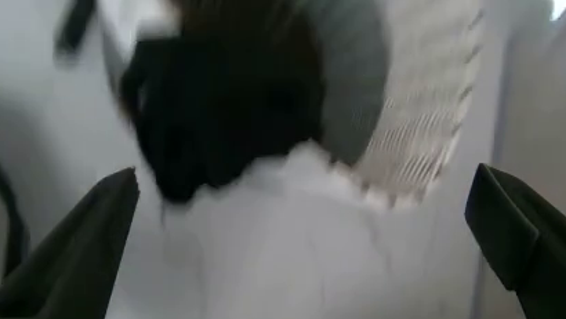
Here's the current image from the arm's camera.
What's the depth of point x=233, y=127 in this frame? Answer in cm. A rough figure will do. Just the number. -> 32
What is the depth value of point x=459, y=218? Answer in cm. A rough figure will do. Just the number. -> 103
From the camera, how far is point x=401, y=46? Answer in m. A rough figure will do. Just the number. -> 0.57
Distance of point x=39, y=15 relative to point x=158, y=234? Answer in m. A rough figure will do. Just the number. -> 0.41
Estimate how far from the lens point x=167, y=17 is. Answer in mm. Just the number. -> 358
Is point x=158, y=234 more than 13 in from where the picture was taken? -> Yep
